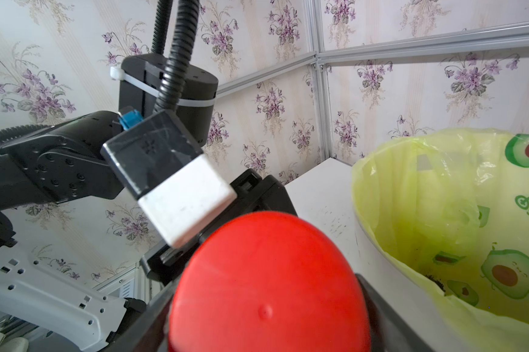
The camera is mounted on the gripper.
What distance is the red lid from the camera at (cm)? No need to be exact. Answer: That's 6 cm.
